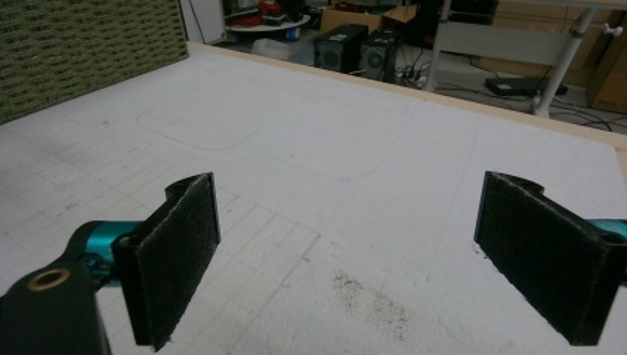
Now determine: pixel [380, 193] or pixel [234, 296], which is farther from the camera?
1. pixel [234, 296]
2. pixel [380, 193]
2.
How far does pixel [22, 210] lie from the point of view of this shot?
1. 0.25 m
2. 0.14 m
1.
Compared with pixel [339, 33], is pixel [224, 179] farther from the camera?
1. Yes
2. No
2.
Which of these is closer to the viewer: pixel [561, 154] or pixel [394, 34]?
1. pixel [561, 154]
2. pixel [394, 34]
1.
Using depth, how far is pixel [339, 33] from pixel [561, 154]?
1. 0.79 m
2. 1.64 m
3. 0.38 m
2.
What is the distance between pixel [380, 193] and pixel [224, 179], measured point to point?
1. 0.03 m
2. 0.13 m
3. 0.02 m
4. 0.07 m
2.
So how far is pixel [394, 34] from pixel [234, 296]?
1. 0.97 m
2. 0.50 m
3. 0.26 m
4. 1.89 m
4.
